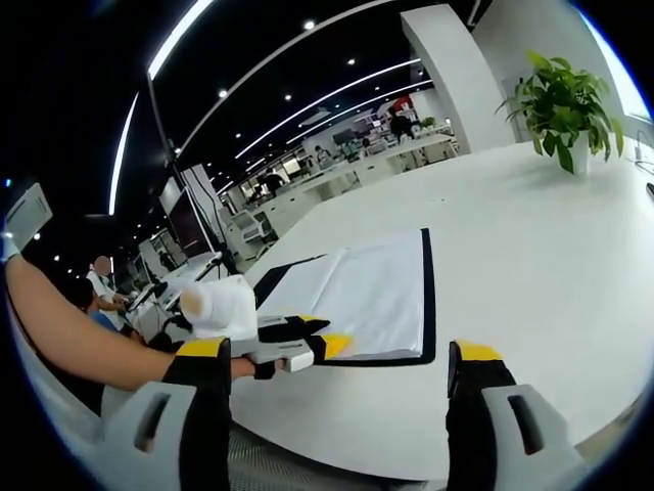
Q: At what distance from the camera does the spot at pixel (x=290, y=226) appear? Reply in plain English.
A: I'd estimate 2943 mm.
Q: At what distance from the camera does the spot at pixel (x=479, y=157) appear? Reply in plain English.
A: I'd estimate 759 mm.
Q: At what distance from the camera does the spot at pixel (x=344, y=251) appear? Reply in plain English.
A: I'd estimate 513 mm.
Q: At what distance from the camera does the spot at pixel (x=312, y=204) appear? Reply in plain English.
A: I'd estimate 2895 mm.
